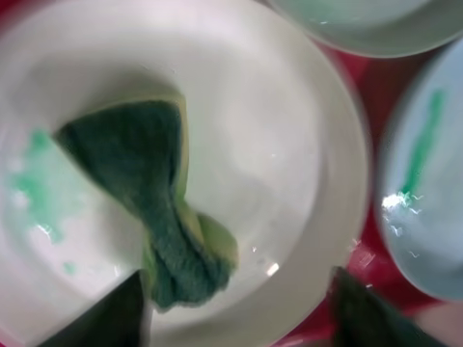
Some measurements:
Question: How close are the fingertips to the plate seen at x=90, y=53, distance-wise in centimetres?
Answer: 10.7 centimeters

Question: how far to the green sponge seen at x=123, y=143 from the fingertips
Answer in centimetres.
Answer: 6.3 centimeters

